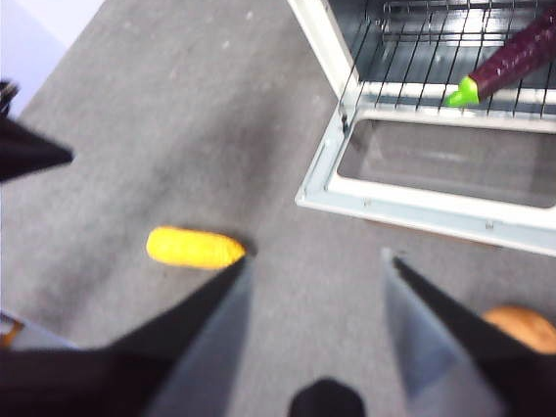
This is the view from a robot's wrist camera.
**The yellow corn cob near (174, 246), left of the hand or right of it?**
left

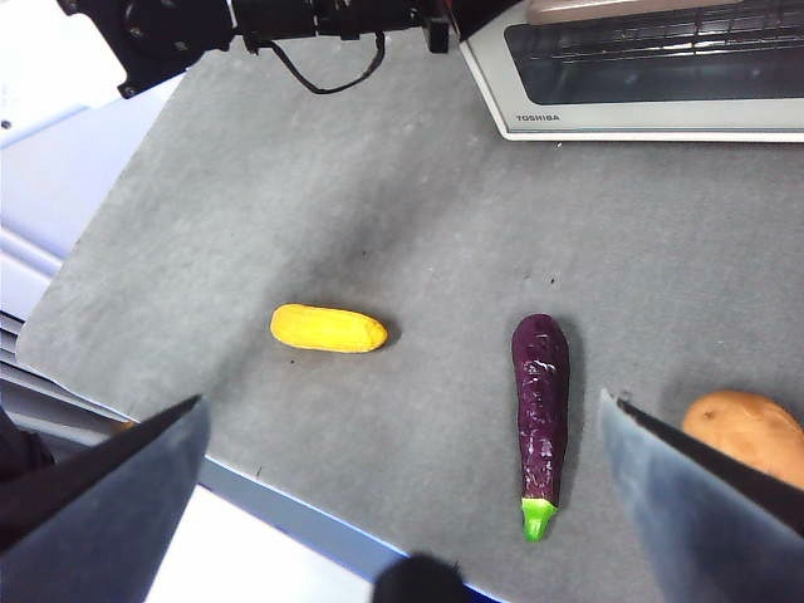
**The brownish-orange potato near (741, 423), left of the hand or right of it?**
right

